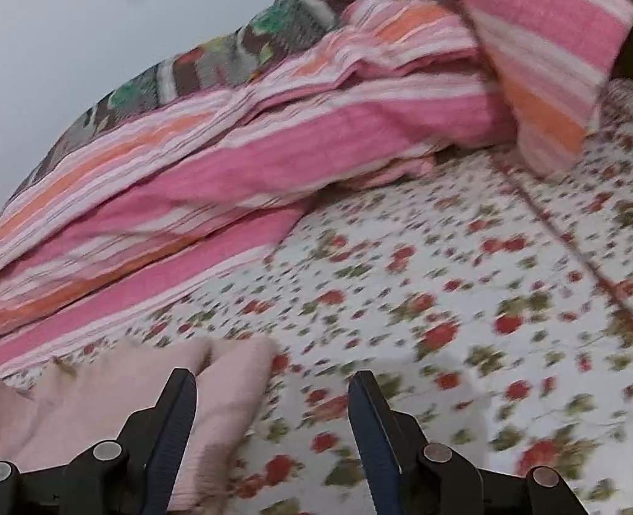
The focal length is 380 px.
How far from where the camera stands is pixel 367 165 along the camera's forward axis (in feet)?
1.40

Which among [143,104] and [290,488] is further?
[143,104]

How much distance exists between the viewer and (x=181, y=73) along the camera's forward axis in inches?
20.94

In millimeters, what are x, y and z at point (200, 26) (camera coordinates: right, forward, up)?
(-189, 555, 409)

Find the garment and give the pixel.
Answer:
(117,412)

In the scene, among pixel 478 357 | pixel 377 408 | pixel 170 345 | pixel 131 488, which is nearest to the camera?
pixel 131 488

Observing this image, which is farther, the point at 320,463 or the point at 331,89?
the point at 331,89

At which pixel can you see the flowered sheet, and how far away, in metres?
(512,332), 0.201 metres

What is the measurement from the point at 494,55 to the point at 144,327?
19.76 inches

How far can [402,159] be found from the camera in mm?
441

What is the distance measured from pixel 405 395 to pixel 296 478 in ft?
0.24

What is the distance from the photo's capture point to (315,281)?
1.119 ft

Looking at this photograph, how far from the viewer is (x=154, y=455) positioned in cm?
7.0

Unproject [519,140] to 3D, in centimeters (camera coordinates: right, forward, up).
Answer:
(22.5, 36.1, 12.9)

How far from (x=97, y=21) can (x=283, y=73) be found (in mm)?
429

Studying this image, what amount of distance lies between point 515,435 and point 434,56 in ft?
1.29

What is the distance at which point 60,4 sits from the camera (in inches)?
19.97

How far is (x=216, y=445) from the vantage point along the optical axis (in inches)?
7.26

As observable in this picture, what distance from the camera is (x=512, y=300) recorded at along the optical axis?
22.3 centimetres

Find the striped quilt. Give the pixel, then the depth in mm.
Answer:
(240, 171), 427 mm
